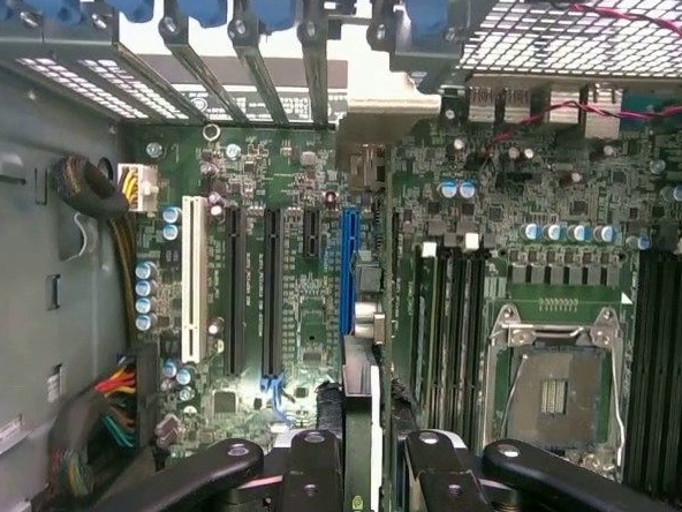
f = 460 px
Find the distance between the gpu at [360, 437] and the camera. I need it in meters. Just the number. -> 0.127
Find the distance between the spot at [629, 416] and the camera. I need it in meters. Just the number. -> 0.253
Find the distance between the motherboard at [296, 323] and the camera. I need it in meters. Just the number. -> 0.246
Find the distance between the open CPU socket at [554, 398] and the camera. I need it in meters. Just the number. -> 0.252
Find the distance between the spot at [152, 384] and the camera. I need it in meters. Just the number. -> 0.235
Find the distance between the spot at [47, 100] and the camera. I need it in meters. Just the number. -> 0.176
